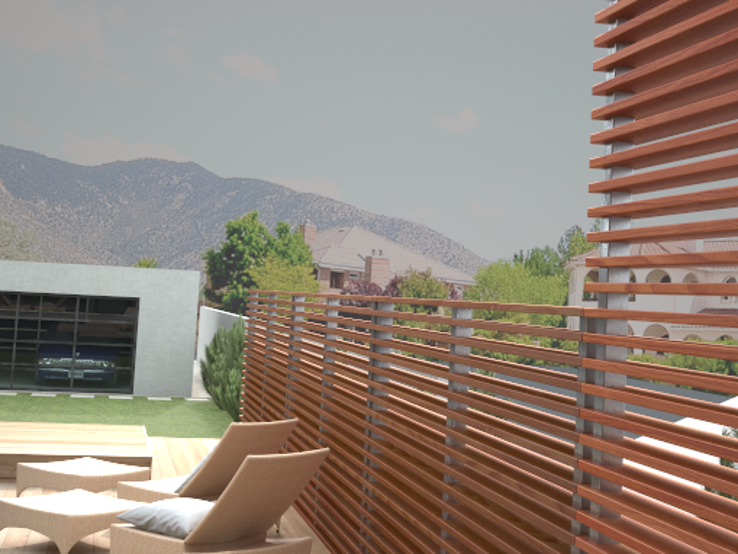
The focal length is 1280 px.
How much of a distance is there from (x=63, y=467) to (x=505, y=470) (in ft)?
19.1

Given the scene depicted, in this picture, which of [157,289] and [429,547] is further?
[157,289]

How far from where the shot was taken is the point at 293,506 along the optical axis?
10.6m

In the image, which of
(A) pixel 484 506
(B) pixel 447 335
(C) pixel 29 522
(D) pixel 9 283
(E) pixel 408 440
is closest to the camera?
(A) pixel 484 506

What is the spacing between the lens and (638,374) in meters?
3.93

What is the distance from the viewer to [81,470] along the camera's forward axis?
10.2 metres

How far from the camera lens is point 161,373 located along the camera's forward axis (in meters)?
28.5

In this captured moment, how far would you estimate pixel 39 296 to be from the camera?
28169 millimetres

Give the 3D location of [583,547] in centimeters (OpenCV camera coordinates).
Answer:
(71, 89, 432)

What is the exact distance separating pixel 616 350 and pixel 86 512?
4.96 meters

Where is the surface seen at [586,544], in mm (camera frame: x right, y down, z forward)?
(719, 878, 4298)

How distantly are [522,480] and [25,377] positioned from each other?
24.4 m

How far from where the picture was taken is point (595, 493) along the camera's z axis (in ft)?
13.9

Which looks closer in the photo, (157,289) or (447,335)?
(447,335)

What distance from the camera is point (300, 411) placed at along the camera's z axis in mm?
10548

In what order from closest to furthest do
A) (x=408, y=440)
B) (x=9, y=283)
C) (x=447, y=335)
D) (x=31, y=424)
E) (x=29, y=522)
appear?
(x=447, y=335) < (x=408, y=440) < (x=29, y=522) < (x=31, y=424) < (x=9, y=283)

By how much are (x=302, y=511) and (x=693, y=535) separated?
23.0 ft

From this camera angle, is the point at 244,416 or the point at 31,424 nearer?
the point at 31,424

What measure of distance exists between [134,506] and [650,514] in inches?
211

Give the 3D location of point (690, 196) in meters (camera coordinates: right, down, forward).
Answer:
(0.92, -0.23, 3.62)

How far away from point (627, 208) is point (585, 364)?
0.61 m

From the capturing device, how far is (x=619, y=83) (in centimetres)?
418

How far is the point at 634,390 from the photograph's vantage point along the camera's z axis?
414 cm
